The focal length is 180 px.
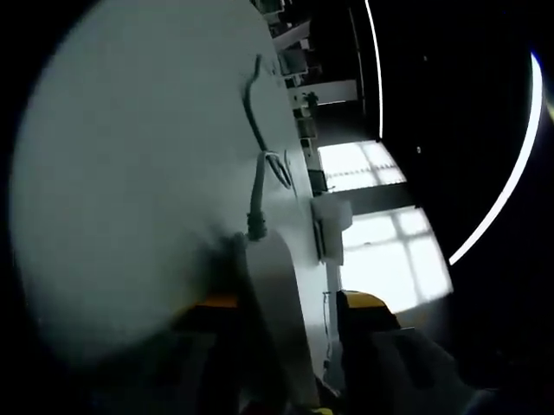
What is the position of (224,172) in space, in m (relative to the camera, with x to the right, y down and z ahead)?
(-0.050, -0.027, 0.136)

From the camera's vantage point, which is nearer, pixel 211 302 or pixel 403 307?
pixel 211 302

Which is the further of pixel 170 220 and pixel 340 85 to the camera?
pixel 340 85

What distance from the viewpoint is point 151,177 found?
0.211 ft

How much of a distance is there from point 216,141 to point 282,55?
2.884 metres

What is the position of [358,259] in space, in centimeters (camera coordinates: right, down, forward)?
(106.8, 80.2, 255.6)

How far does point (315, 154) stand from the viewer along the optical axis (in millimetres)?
4397

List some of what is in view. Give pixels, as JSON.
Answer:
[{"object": "table", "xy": [130, 173]}, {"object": "power strip", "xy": [279, 320]}, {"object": "grey cable", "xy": [258, 186]}]

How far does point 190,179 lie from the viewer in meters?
0.093

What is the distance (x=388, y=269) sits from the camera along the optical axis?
2.319m

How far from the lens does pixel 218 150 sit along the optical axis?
0.424ft

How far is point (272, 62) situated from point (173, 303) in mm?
654

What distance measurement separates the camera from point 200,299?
0.081 metres

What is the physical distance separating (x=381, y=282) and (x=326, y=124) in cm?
470.6

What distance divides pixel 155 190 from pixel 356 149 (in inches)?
186.12

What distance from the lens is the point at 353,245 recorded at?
2730 mm

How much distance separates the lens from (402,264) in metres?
2.285

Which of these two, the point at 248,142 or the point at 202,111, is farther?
the point at 248,142
